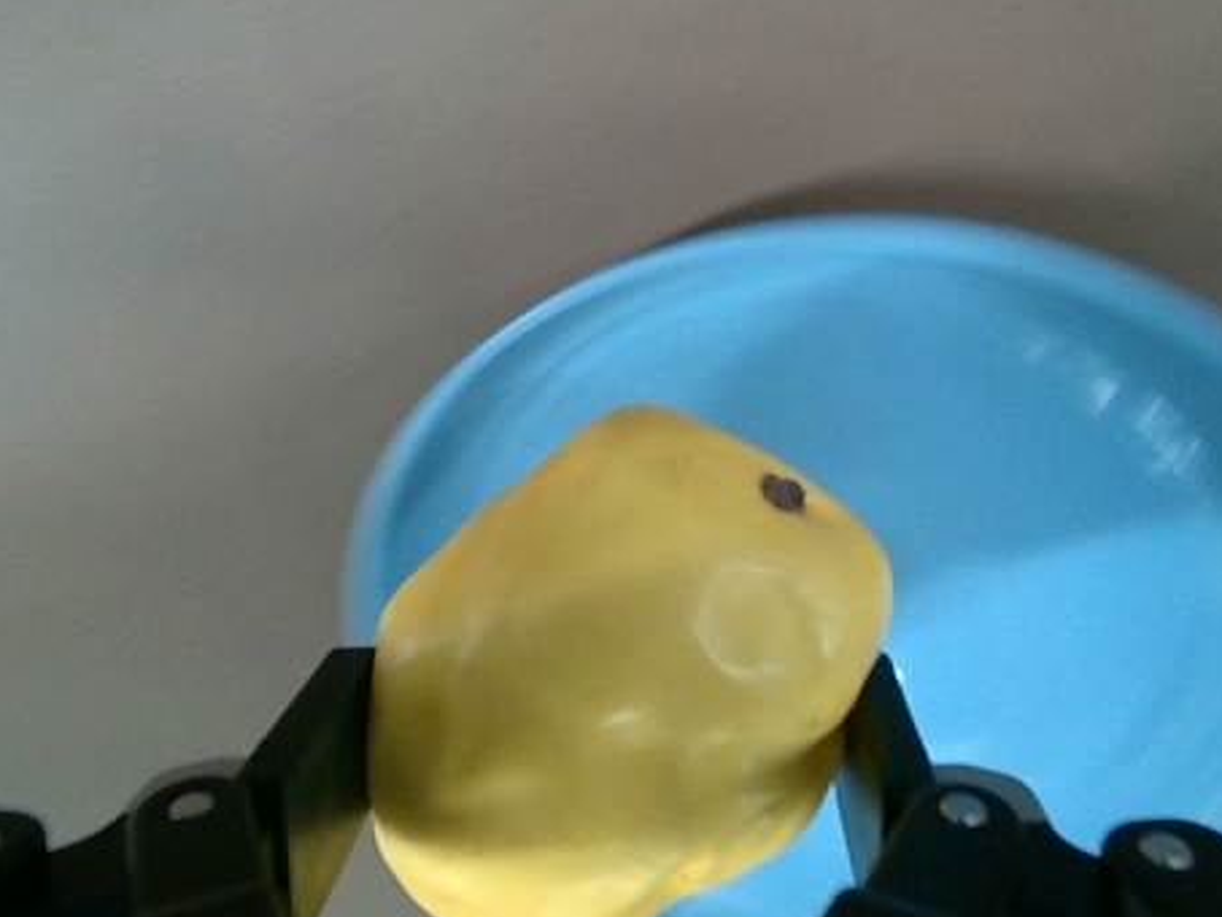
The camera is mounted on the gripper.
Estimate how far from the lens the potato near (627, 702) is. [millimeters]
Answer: around 124 mm
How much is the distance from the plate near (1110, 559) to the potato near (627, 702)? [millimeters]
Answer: around 110 mm
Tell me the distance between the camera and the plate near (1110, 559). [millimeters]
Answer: around 193 mm
